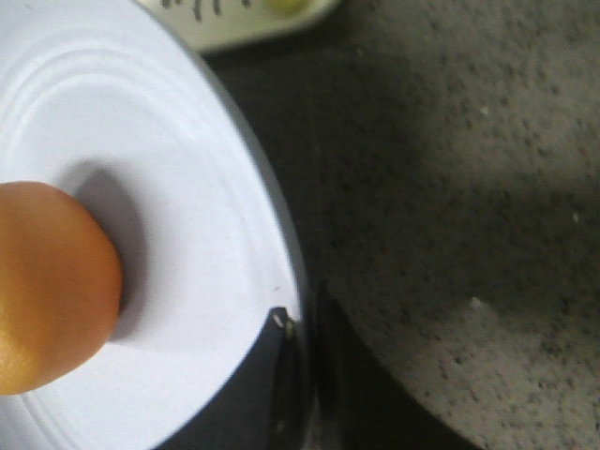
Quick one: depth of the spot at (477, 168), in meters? About 0.15m.
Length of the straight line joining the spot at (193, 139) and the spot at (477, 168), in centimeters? About 9cm.
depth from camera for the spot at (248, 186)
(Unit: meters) About 0.13m.
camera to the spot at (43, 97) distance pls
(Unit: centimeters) About 17cm.
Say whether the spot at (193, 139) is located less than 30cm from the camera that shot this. Yes.
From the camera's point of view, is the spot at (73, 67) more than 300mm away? No.
